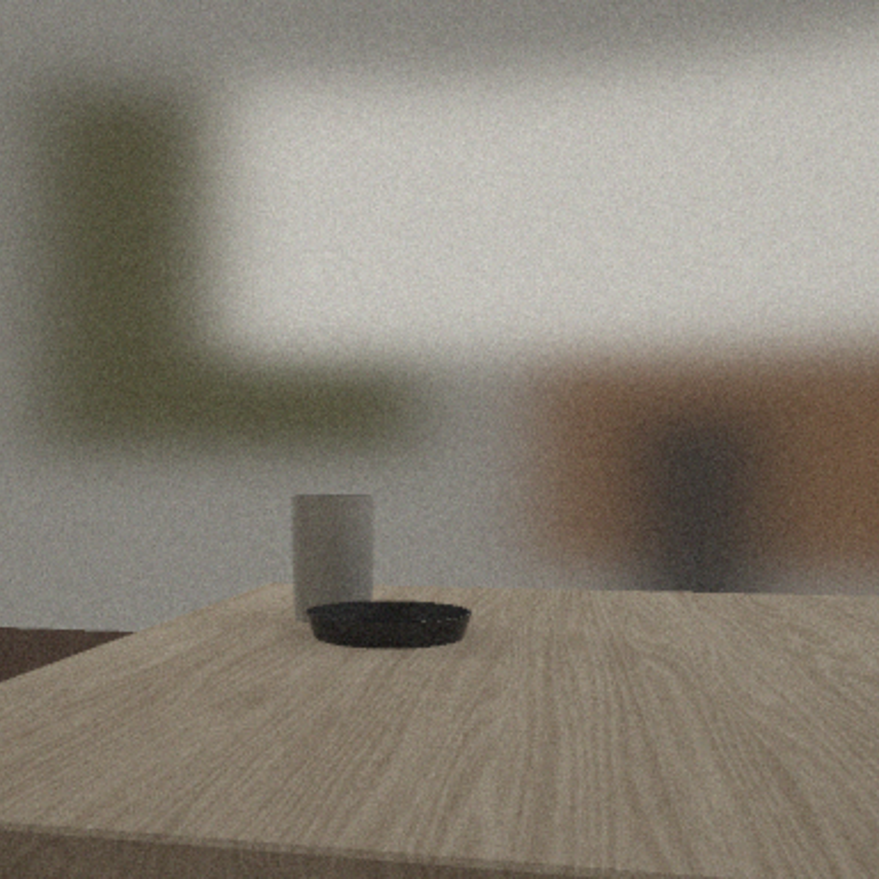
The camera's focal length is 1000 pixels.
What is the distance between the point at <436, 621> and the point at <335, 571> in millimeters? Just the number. 127
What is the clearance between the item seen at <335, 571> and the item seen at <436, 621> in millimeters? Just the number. 7
